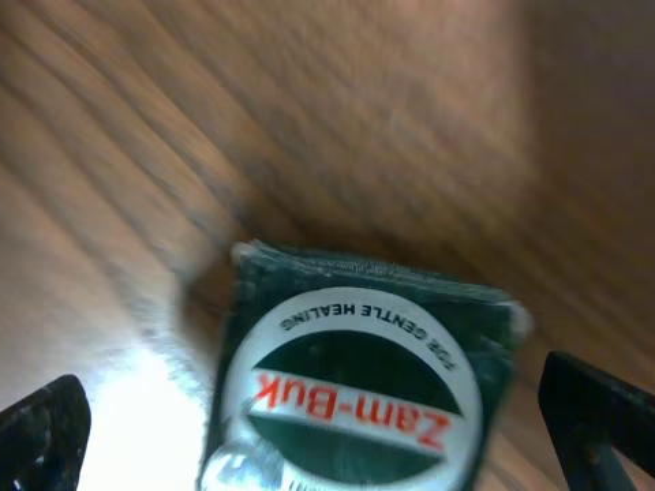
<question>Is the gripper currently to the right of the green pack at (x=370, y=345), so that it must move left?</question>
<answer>No.</answer>
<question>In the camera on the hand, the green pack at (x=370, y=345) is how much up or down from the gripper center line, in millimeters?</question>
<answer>Up: 11 millimetres.</answer>
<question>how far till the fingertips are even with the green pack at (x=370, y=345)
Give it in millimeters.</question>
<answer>~7 millimetres.</answer>
